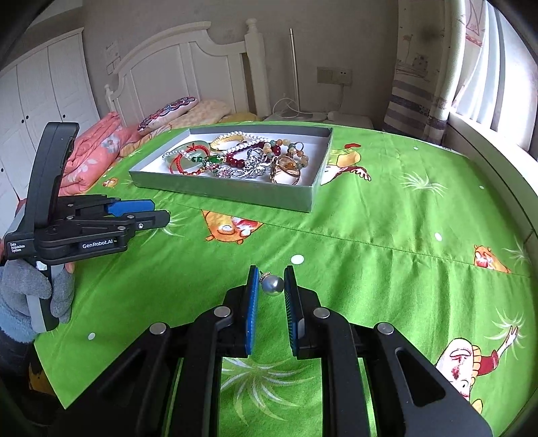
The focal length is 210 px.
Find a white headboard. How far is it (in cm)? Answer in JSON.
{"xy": [188, 74], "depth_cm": 95.0}
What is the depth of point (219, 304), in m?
0.144
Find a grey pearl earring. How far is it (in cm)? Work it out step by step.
Pixel: (272, 285)
Endpoints: (270, 296), (273, 274)
Size in the image = sqrt((273 - 270)^2 + (296 - 274)^2) = 22 px
Actual size: about 1.3 cm
Distance = focal length * actual size / size in the image = 210 * 1.3 / 22 = 12.4 cm
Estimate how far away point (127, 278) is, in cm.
16.5
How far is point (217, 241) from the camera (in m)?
0.190
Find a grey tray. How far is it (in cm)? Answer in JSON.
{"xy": [235, 193], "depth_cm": 21.8}
